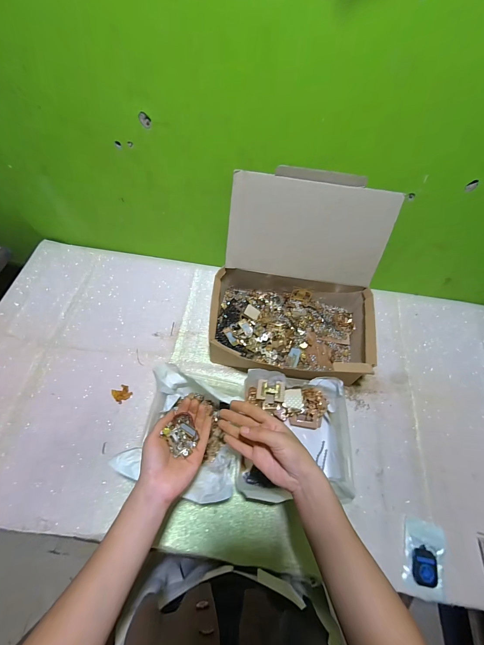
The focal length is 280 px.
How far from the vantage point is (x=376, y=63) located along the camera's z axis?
35.4 centimetres

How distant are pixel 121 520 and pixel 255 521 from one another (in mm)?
254

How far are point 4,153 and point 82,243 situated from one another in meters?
0.23

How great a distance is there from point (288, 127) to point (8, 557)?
1544mm

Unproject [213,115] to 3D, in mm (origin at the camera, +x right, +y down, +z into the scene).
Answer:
(-46, -328, 435)

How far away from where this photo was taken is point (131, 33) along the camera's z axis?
0.36m

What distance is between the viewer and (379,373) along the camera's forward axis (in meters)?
0.62

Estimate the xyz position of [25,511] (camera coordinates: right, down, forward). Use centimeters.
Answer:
(-36.5, 31.9, 46.8)

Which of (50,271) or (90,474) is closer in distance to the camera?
(90,474)

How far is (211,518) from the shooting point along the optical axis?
482 millimetres

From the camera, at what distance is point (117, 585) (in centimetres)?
29.7

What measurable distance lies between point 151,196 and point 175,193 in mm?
59

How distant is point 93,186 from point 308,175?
1.458ft

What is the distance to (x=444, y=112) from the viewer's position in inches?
15.64

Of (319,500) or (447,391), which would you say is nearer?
(319,500)

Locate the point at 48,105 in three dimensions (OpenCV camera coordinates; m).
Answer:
(-0.317, -0.355, 0.449)

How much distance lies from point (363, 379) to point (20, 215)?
0.91 metres

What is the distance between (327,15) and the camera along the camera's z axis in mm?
326

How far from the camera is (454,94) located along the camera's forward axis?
37.8cm

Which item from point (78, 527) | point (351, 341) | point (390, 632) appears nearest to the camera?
point (390, 632)

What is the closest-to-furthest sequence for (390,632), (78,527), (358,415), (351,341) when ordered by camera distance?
(390,632)
(78,527)
(358,415)
(351,341)

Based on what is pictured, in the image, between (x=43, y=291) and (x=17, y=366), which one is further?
(x=43, y=291)

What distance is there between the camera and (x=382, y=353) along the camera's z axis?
0.64m
